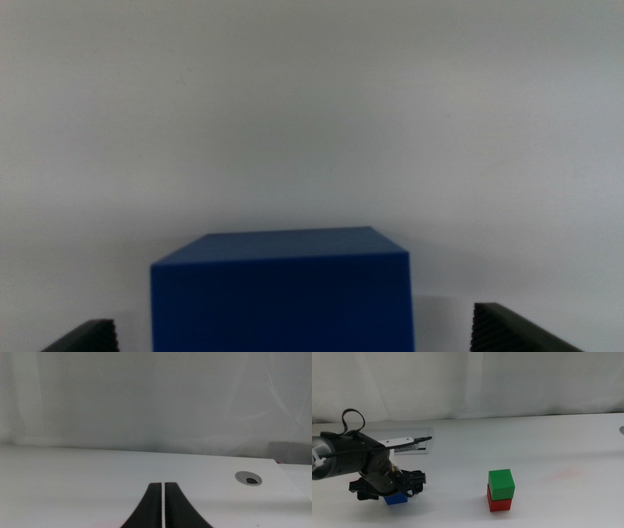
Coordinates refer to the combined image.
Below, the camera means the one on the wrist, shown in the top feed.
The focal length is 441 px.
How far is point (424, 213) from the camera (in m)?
0.139
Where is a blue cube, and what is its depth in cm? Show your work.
Pixel: (283, 292)
Opposite edges: (151, 289), (410, 289)
Size in pixels = 410 - 151 = 259 px
True size ≈ 6.3 cm
Depth = focal length × true size / size in pixels = 441 × 6.3 / 259 = 10.7 cm
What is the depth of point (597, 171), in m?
0.138
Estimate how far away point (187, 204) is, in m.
0.140
